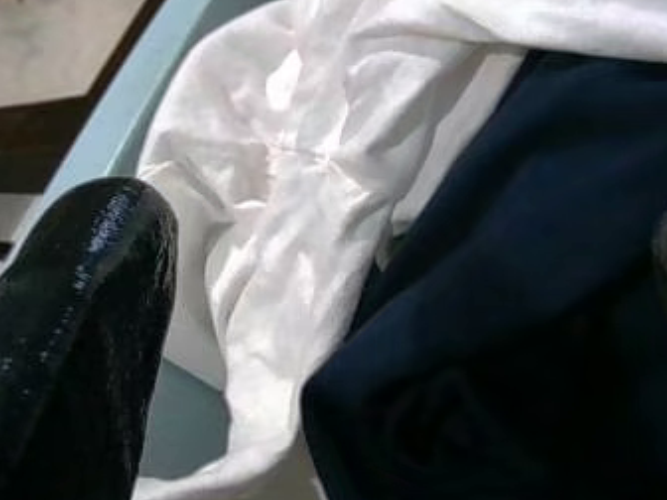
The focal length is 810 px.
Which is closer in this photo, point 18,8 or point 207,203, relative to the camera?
point 207,203

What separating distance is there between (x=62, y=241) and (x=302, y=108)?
16.2 centimetres

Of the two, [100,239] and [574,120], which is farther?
[574,120]

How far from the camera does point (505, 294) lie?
0.16m

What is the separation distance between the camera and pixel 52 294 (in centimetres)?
7.1

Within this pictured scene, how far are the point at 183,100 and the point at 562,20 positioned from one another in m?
0.17

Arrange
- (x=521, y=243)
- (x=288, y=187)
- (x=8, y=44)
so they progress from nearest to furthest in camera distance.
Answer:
(x=521, y=243)
(x=288, y=187)
(x=8, y=44)

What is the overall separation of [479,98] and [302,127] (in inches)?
2.32

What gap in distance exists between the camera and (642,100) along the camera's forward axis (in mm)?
156

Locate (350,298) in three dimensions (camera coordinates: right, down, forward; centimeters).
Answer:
(0.4, 1.2, 20.0)

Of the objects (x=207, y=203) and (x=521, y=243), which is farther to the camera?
(x=207, y=203)

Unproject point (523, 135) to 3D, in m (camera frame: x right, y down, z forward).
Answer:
(0.041, -0.025, 0.170)

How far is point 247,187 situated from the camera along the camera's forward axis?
0.27 meters

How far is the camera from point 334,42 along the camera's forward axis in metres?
0.23

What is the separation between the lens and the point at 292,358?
20.7cm

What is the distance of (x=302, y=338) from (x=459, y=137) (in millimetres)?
63

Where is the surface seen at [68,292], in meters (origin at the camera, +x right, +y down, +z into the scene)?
(-0.023, 0.004, 0.071)

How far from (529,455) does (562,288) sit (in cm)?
3.8

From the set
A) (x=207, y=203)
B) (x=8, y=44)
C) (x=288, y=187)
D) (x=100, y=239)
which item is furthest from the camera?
(x=8, y=44)

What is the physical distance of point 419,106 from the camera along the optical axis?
0.20 meters

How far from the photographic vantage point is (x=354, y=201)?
201mm

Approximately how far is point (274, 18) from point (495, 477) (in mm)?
212

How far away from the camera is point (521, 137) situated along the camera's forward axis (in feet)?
0.56
